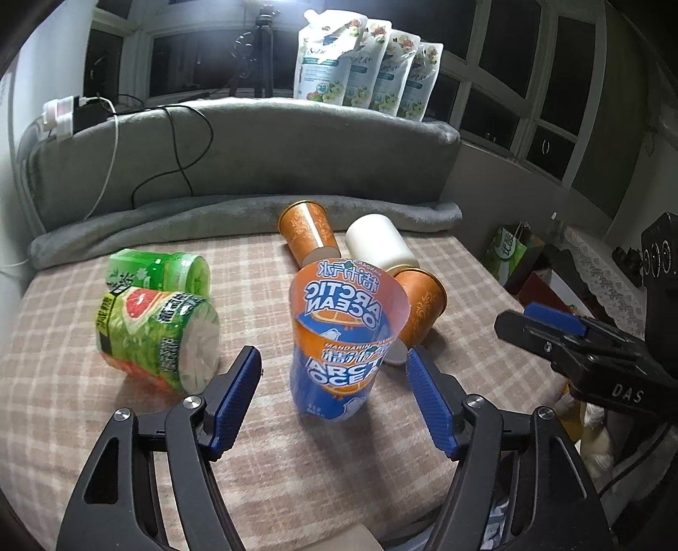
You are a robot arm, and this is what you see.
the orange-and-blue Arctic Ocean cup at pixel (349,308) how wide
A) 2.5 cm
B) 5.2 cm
B) 5.2 cm
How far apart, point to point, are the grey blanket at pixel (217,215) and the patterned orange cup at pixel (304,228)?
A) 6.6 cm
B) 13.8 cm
B) 13.8 cm
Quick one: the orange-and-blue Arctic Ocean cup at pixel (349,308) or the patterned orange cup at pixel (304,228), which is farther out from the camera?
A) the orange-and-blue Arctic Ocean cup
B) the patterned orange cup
B) the patterned orange cup
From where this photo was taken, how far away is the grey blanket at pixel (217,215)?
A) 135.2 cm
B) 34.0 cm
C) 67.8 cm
B) 34.0 cm
